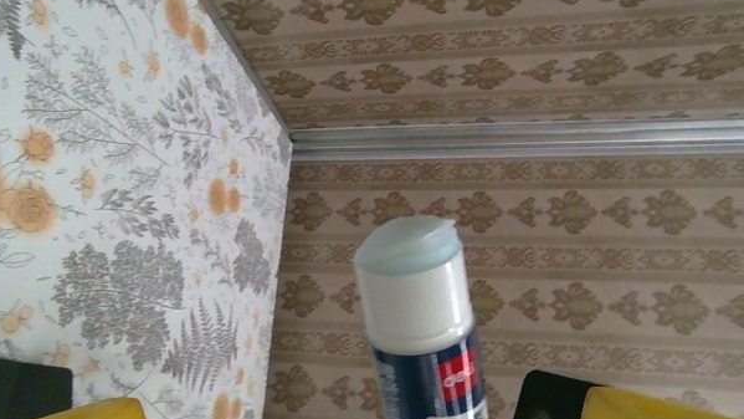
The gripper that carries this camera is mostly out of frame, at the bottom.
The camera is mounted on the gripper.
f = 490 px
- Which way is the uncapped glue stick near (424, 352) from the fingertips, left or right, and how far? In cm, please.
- 1.3 centimeters right
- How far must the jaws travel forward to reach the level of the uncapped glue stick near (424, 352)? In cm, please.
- 1.1 centimeters
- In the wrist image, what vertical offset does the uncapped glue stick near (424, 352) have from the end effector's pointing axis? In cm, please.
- 0.7 centimeters up
